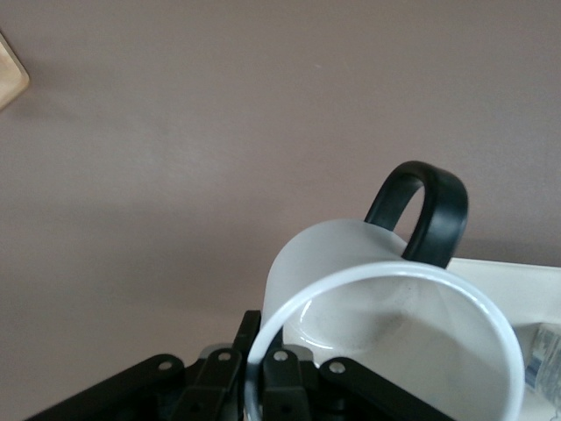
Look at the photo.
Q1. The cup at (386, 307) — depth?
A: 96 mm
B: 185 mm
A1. B: 185 mm

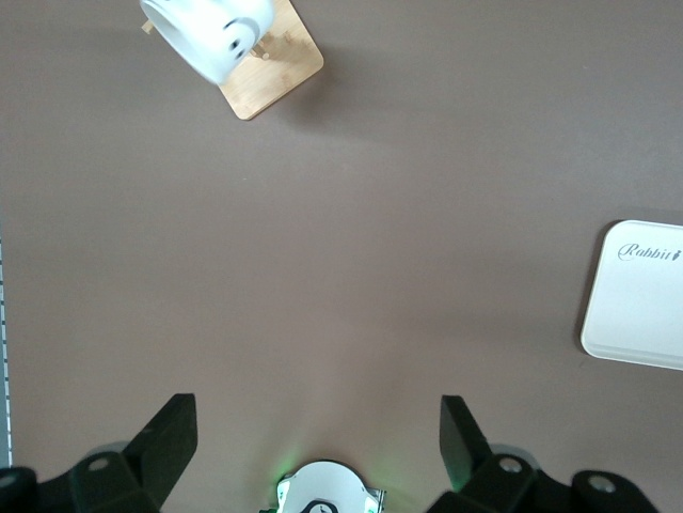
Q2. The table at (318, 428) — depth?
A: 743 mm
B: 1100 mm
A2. A: 743 mm

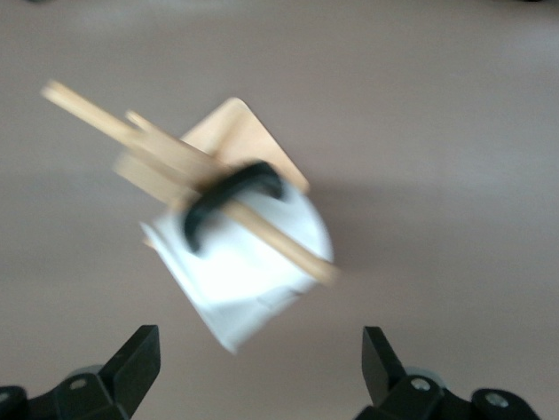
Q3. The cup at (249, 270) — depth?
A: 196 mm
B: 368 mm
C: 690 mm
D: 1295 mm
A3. A: 196 mm

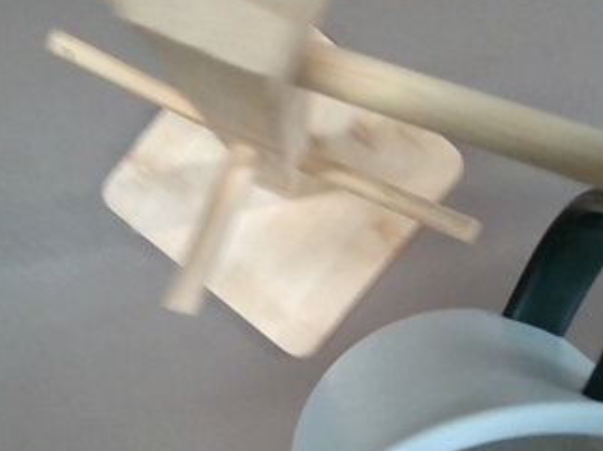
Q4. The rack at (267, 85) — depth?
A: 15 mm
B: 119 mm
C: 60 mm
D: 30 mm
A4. B: 119 mm

